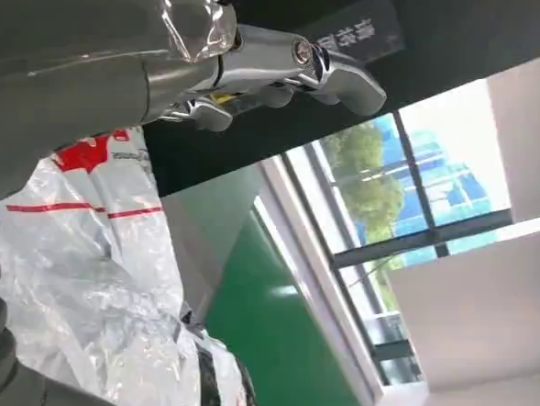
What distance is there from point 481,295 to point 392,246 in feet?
1.682

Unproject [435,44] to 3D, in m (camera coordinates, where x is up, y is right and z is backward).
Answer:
(0.121, 0.126, -0.292)

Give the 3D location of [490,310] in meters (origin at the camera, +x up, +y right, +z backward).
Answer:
(-0.568, 1.164, -2.023)

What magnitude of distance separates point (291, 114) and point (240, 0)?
0.326ft

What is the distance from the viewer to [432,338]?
2147mm

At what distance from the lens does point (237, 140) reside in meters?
0.366

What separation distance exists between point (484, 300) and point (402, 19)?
2.114 meters

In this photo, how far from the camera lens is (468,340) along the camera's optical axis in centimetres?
209.4

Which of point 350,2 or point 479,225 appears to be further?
point 479,225

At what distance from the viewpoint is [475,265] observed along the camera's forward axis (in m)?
1.990

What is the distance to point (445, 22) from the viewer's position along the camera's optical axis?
0.931 ft

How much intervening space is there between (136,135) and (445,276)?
6.771ft

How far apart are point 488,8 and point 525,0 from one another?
0.024m

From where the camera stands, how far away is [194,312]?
0.418 meters

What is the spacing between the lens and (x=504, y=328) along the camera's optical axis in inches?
79.73

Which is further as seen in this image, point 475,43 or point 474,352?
point 474,352

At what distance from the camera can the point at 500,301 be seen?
1997 millimetres

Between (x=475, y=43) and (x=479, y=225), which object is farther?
(x=479, y=225)

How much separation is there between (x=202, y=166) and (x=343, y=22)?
182 millimetres

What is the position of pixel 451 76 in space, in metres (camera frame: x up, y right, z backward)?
(0.099, 0.142, -0.301)

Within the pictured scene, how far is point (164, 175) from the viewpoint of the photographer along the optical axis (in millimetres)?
396
